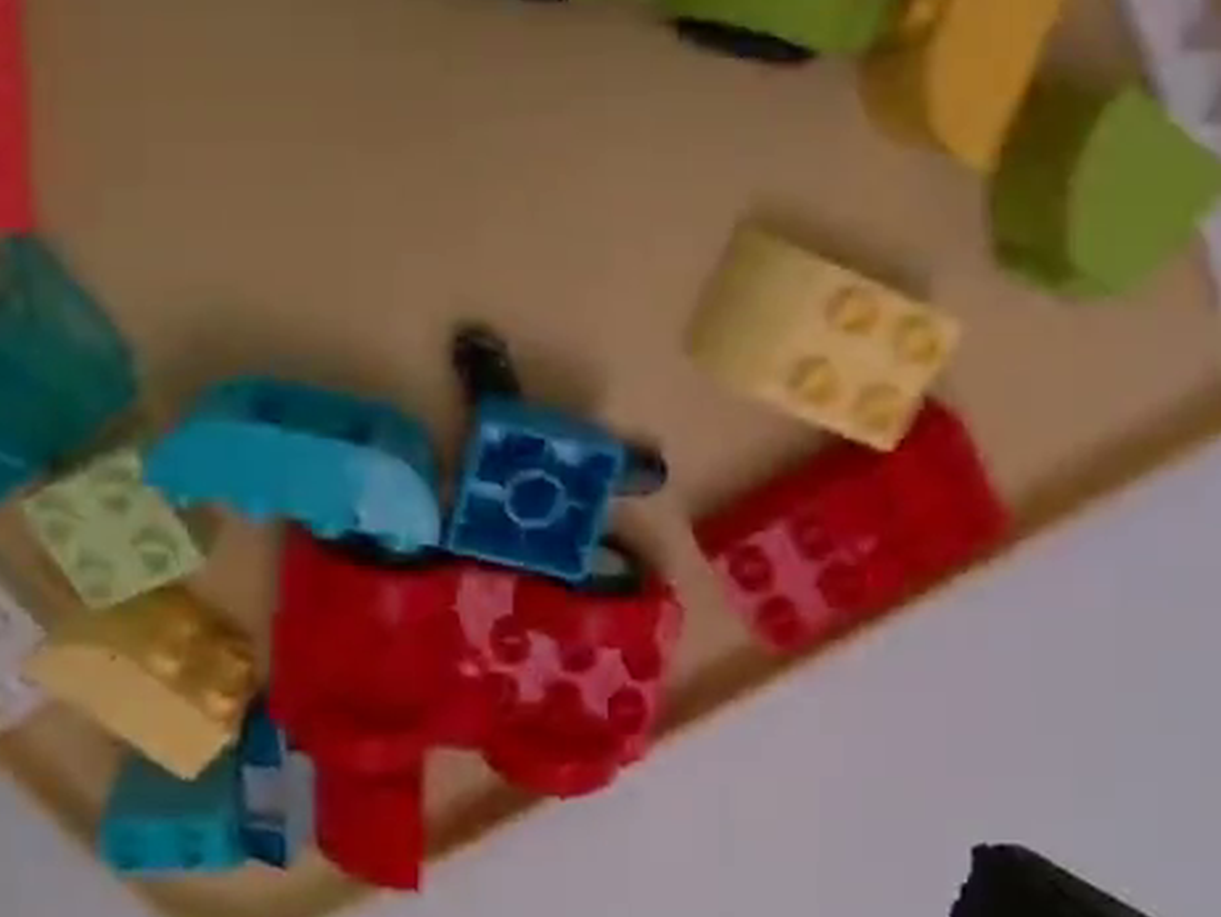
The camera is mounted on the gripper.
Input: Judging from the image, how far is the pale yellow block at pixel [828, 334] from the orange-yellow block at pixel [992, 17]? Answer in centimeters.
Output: 6.4 centimeters
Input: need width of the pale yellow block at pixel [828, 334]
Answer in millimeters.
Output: 33 millimeters
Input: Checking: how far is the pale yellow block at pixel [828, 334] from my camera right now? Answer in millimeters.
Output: 220 millimeters
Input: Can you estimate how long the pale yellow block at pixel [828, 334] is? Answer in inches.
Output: 2.1 inches
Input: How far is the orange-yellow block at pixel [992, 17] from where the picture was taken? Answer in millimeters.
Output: 183 millimeters
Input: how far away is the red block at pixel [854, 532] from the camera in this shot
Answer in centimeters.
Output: 23.5 centimeters
